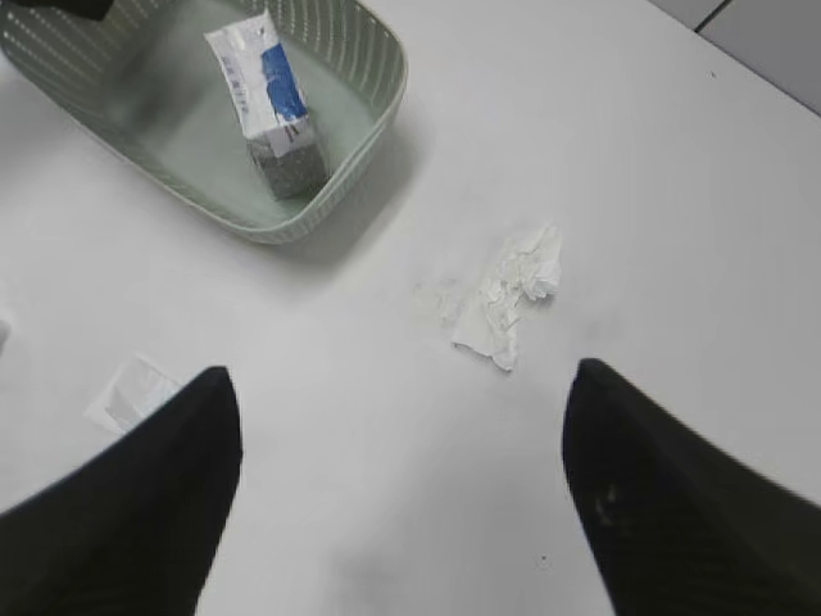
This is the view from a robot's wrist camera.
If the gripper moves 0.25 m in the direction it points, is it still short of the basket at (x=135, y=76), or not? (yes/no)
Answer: yes
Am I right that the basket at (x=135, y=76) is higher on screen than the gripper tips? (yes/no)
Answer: yes
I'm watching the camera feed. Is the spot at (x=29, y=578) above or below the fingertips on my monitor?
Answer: below
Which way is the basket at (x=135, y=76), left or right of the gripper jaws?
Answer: left
